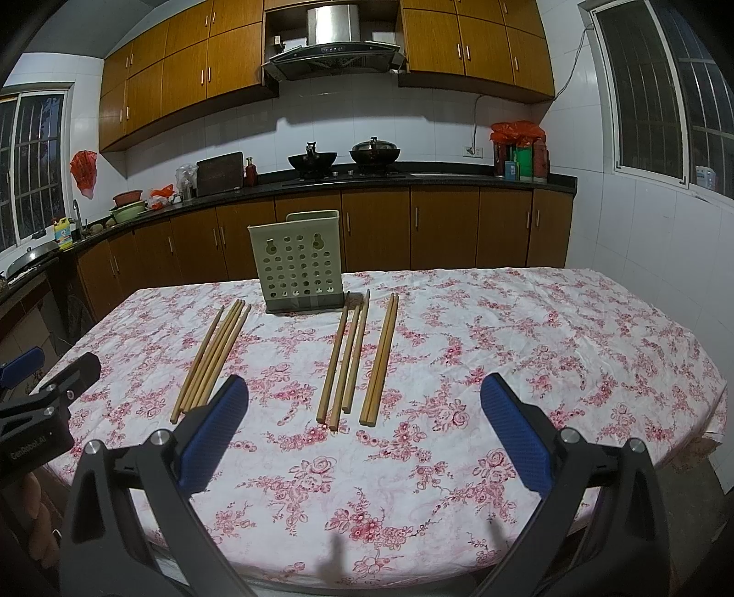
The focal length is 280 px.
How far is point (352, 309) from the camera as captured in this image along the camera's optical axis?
1.440 ft

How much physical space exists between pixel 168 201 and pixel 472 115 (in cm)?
252.3

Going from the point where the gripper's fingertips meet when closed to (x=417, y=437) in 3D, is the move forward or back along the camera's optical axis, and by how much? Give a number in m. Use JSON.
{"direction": "forward", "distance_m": 0.096}

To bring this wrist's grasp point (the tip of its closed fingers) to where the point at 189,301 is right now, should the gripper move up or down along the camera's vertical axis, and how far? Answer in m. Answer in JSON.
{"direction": "up", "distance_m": 0.034}

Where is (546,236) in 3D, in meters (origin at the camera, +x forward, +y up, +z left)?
(1.567, 0.421, -1.208)

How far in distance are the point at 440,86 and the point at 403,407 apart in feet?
7.123

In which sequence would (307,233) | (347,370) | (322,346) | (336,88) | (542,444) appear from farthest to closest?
(336,88) > (307,233) > (322,346) > (347,370) > (542,444)

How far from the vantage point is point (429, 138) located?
1816mm

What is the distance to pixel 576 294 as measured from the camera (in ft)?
1.490

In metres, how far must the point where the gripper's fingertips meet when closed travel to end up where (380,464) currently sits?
0.123

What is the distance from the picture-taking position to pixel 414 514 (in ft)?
0.521

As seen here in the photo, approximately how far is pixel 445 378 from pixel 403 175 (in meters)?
1.615

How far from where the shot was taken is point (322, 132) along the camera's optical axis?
5.860 ft

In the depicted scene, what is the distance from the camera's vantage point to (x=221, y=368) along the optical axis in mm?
314

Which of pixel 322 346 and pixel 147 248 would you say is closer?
pixel 322 346

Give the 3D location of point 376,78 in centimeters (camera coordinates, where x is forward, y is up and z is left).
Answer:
(160.8, 162.8, -8.5)

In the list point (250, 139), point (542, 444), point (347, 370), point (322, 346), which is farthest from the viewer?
point (250, 139)

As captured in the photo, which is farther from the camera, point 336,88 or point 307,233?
point 336,88

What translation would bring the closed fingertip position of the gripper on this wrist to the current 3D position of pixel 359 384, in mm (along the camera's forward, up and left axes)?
(162, -53, 7)

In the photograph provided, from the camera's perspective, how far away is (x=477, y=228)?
155.8 centimetres

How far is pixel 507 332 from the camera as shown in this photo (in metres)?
0.358

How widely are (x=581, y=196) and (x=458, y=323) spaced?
177.5cm

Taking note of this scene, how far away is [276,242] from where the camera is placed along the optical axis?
0.386 meters

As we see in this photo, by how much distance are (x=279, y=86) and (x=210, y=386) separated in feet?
7.144

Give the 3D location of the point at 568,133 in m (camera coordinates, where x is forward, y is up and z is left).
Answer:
(1.323, 1.154, -1.417)

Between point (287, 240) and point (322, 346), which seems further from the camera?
point (287, 240)

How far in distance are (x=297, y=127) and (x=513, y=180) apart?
154.0 cm
